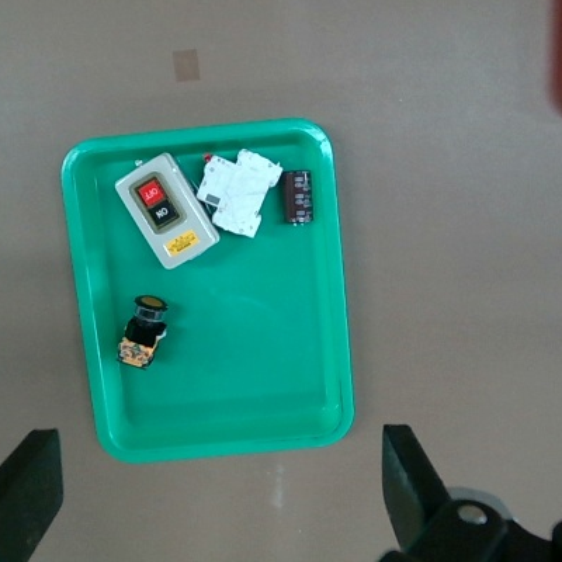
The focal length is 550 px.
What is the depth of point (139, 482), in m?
0.59
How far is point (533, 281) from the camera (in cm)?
56.0
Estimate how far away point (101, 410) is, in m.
0.55
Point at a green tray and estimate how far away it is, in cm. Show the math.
Pixel: (249, 373)
Opposite edges: (193, 128), (226, 454)
Size in pixels = √((226 - 193)² + (454 - 128)²) = 328 px
Actual size ≈ 33.1 cm
Distance from the camera = focal length · actual size / size in pixels = 550 · 33.1 / 328 = 55.5 cm
